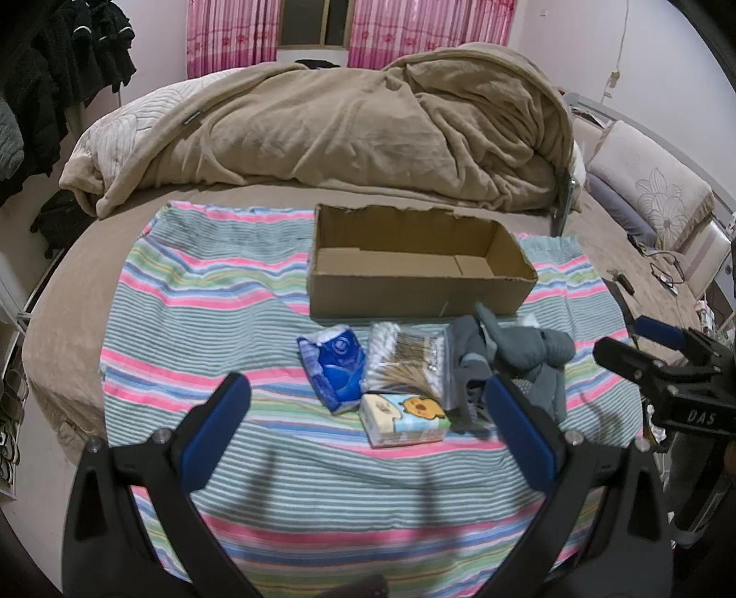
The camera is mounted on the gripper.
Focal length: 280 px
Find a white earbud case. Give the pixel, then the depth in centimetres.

No white earbud case in view

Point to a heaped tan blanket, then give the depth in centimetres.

[350, 133], 47 centimetres

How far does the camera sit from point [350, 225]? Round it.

~34 centimetres

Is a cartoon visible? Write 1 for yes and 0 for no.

1

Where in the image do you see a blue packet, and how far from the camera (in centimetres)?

[334, 364], 23 centimetres

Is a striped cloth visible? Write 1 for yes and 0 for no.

1

